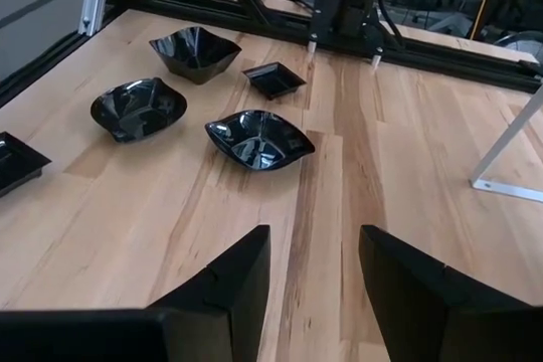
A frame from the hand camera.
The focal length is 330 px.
If the square black mini plate at pixel (x=2, y=164) slid sideways at a constant speed, which way, left or right, would get it out of the photo later? Right
Swinging the camera left or right would put the square black mini plate at pixel (x=2, y=164) farther from the centre of view. Which is it? Right
